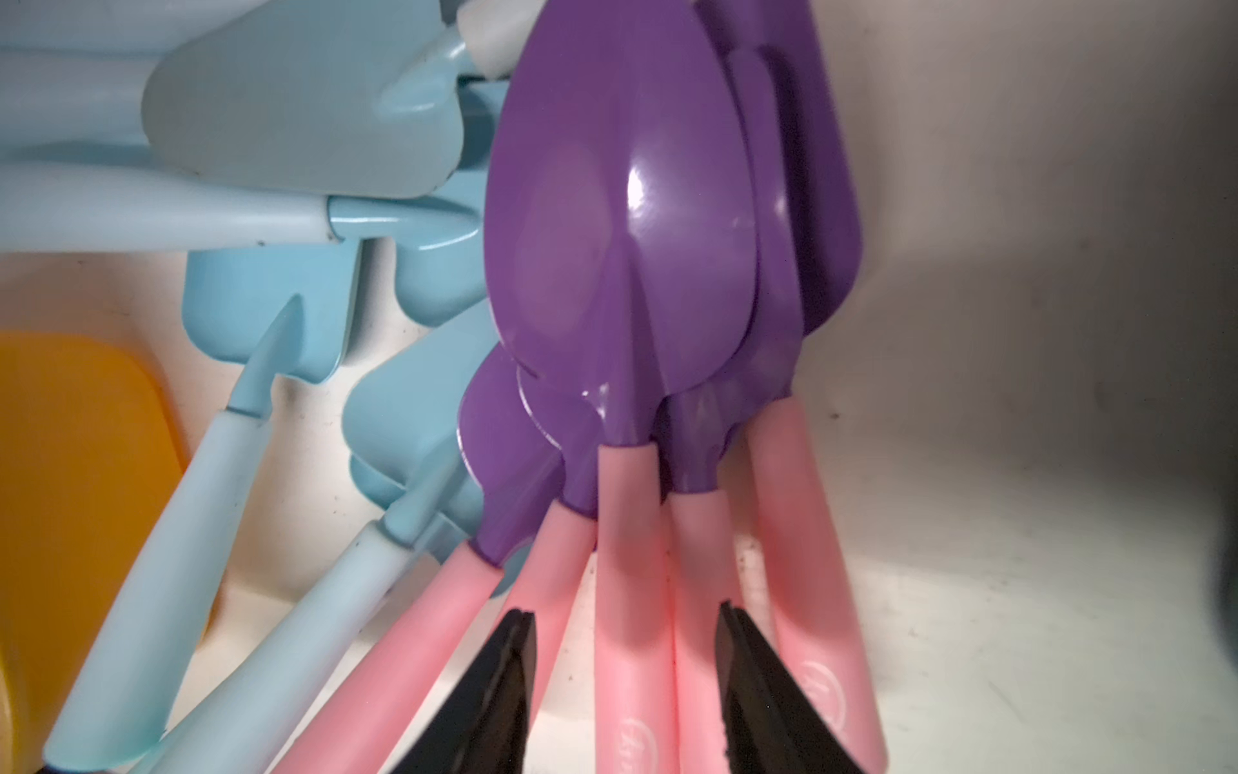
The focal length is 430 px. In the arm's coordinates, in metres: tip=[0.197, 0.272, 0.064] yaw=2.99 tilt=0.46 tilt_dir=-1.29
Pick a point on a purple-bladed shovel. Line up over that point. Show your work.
Purple-bladed shovel: at (345, 743)
Spot straight below the gripper: (634, 596)
Error right in the picture ≈ -0.075 m
Error up in the picture ≈ -0.039 m
Picture right, in the arm's axes = (cos(yaw), sin(yaw)) = (cos(2.99), sin(2.99)) = (-0.989, 0.151)
Picture up, in the arm's axes = (-sin(yaw), cos(yaw)) = (-0.151, -0.989)
Move = error right · picture right + error up · picture up = -0.075 · (-0.989, 0.151) + (-0.039) · (-0.151, -0.989) = (0.080, 0.027) m
Goal = tip + move = (0.197, 0.272) + (0.080, 0.027) = (0.277, 0.299) m
Length of the move = √(0.080² + 0.027²) = 0.084 m
Lined up to begin with (within 0.02 m)? 0.084 ≥ 0.02, so no
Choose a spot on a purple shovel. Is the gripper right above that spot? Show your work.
Purple shovel: at (621, 240)
Spot straight below the gripper: (634, 596)
Error right in the picture ≈ -0.002 m
Error up in the picture ≈ 0.082 m
Picture right, in the arm's axes = (cos(yaw), sin(yaw)) = (cos(2.99), sin(2.99)) = (-0.989, 0.151)
Picture up, in the arm's axes = (-sin(yaw), cos(yaw)) = (-0.151, -0.989)
Move = error right · picture right + error up · picture up = -0.002 · (-0.989, 0.151) + 0.082 · (-0.151, -0.989) = (-0.010, -0.081) m
Goal = tip + move = (0.197, 0.272) + (-0.010, -0.081) = (0.187, 0.191) m
Length of the move = √((-0.010)² + (-0.081)²) = 0.082 m
Lined up (within 0.02 m)? 0.082 ≥ 0.02, so no
